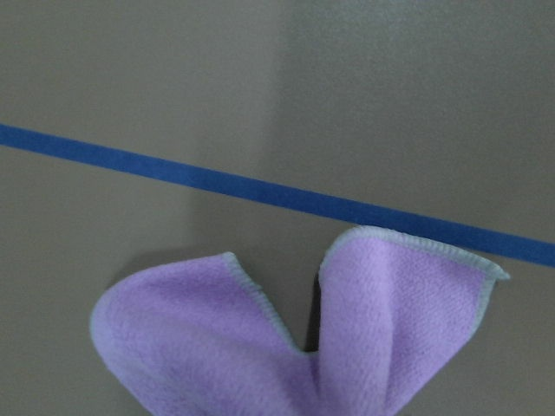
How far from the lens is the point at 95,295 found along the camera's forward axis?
0.20 m

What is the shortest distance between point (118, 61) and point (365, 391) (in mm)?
176

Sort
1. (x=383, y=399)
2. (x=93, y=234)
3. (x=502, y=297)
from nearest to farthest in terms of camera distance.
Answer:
(x=383, y=399) < (x=502, y=297) < (x=93, y=234)

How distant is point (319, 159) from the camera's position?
0.578 ft

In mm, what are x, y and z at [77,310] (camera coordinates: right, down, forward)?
(-99, 51, 198)

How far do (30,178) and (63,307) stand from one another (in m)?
0.07

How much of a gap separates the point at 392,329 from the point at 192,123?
123mm

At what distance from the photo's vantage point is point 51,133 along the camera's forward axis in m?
0.19

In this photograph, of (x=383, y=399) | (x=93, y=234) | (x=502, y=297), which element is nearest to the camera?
(x=383, y=399)

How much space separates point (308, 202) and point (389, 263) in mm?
44

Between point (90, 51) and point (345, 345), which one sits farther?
point (90, 51)

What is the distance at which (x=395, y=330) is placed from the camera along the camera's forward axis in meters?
0.16

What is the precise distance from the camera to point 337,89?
0.17 meters

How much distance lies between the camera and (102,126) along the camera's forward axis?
0.613ft

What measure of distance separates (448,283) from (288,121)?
9.7 centimetres

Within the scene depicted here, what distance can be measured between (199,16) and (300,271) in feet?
0.40

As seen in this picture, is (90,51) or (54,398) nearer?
(90,51)

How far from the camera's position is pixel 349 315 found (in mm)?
159

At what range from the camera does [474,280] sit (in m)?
0.17

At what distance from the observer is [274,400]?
161mm

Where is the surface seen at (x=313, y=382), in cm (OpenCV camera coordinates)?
(1.5, 7.4, 16.9)

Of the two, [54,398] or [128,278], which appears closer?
[128,278]

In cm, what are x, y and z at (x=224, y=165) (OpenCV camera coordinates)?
(-2.5, -1.9, 18.2)
